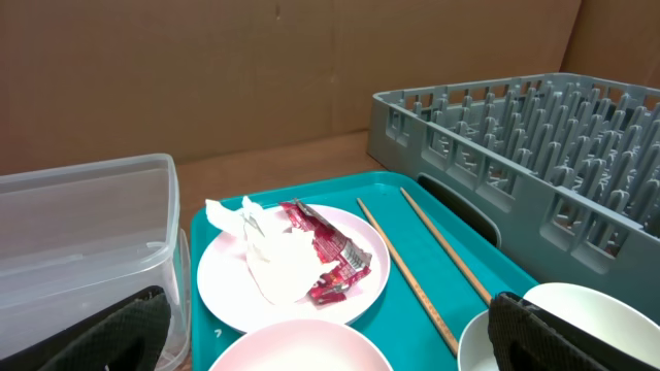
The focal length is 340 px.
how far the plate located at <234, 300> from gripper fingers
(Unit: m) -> The gap is 0.236 m.
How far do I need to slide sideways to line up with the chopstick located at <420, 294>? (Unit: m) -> About 0.083 m to the right.
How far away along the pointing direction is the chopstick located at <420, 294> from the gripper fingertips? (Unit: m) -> Around 0.164 m forward.
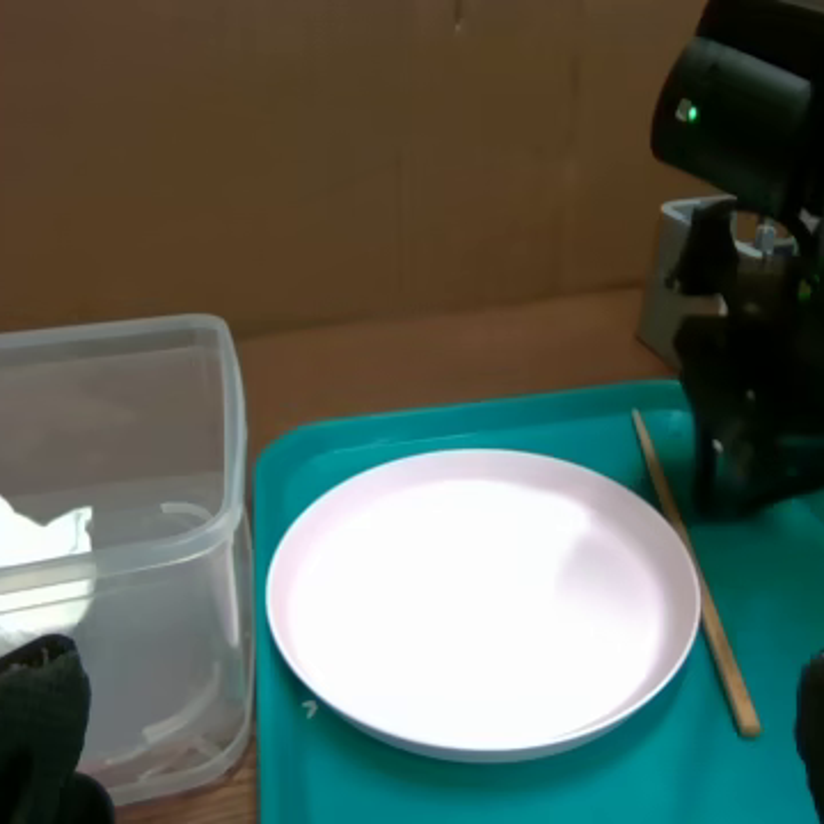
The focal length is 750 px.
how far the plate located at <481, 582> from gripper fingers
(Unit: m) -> The gap is 0.253 m.
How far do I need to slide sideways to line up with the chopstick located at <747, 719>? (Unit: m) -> About 0.114 m to the right.
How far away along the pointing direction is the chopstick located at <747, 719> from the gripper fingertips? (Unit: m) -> Around 0.130 m forward.
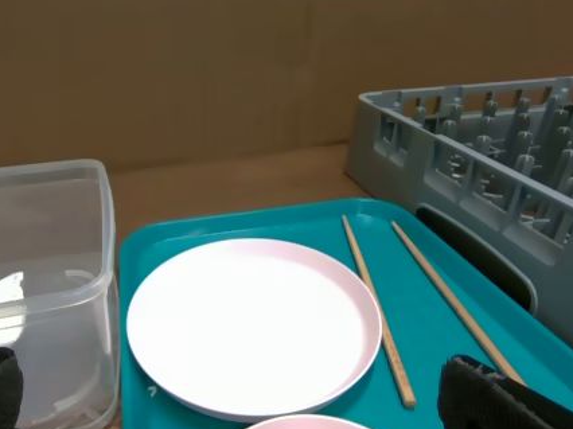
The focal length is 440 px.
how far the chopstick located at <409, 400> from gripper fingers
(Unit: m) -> The gap is 0.229 m.
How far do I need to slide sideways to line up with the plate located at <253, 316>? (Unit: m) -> About 0.017 m to the right.
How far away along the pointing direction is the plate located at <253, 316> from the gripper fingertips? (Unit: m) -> Around 0.204 m forward.
